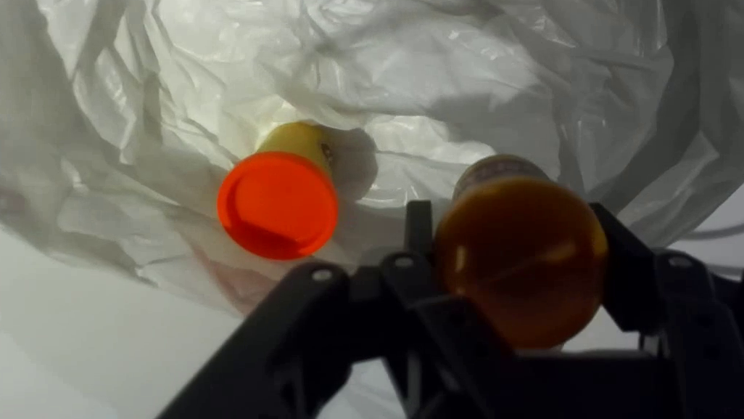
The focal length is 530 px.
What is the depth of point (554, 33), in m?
0.233
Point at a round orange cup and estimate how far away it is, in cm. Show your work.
Position in the image: (277, 196)
Edge pixels: (266, 137), (286, 259)
Apparent size = sqrt((286 - 266)^2 + (259 - 137)^2) = 124 px
Actual size ≈ 5.4 cm
Depth = focal length * actual size / apparent size = 530 * 5.4 / 124 = 23.1 cm
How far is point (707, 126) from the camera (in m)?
0.217
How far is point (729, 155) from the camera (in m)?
0.207
